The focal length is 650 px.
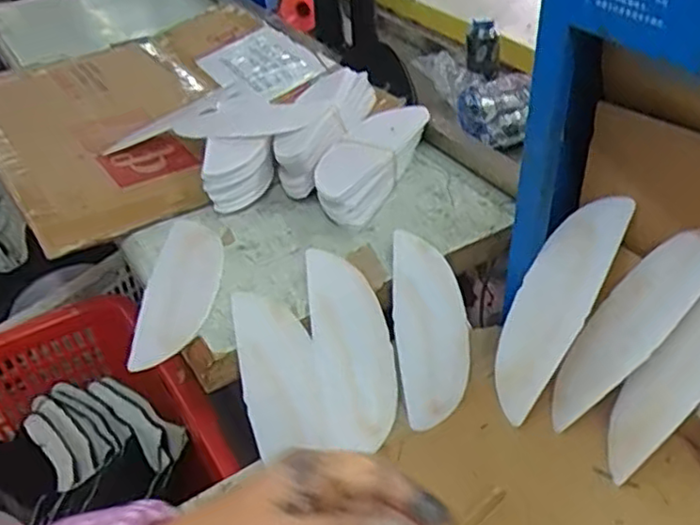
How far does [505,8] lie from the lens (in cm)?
116.7

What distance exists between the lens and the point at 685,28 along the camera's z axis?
0.385 metres

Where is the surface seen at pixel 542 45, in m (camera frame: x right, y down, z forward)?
(0.148, -0.167, 0.491)

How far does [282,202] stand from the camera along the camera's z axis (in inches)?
31.47

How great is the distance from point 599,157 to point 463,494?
0.308 metres

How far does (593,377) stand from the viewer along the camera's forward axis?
1.839ft

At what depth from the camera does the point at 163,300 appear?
0.654 meters

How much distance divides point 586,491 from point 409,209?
1.234 ft

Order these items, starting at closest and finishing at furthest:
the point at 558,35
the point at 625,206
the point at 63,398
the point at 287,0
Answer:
the point at 558,35
the point at 625,206
the point at 63,398
the point at 287,0

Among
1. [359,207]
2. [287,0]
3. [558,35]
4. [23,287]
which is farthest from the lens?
[287,0]

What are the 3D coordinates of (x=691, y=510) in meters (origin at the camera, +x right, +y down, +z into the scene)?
(0.273, 0.199, 0.502)

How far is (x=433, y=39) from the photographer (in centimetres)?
118.8

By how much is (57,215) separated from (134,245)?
11.4 centimetres

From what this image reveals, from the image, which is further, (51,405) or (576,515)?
(51,405)

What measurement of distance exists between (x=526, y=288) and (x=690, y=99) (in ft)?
0.765

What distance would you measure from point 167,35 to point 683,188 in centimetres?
96.1

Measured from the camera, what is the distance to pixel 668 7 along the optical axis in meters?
0.392

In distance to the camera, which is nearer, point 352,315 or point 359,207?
point 352,315

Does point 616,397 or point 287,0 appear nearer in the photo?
point 616,397

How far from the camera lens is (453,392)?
0.605 meters

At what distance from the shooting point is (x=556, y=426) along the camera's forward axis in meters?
0.568

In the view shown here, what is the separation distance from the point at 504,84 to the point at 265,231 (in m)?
0.384

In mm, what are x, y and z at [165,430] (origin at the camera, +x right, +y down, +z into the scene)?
(-222, 203, 816)
